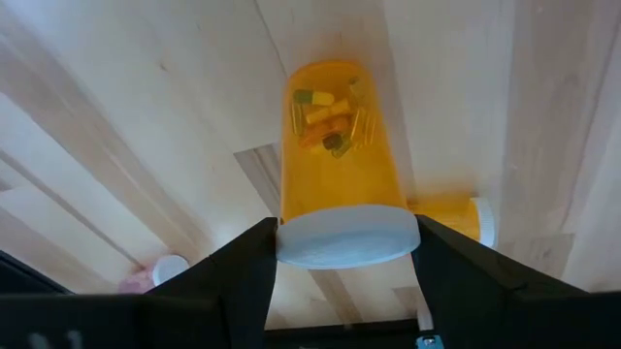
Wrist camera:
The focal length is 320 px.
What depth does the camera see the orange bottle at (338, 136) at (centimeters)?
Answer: That's 9.8 cm.
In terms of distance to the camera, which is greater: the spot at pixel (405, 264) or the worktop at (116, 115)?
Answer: I think the spot at pixel (405, 264).
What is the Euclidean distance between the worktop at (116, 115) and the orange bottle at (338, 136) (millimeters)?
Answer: Around 117 mm, point to point.
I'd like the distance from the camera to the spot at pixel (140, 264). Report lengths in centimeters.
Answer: I'd say 25.0 cm.
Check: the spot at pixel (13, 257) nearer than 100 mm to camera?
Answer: No.
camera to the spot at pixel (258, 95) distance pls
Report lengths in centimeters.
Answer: Its depth is about 14.0 cm.
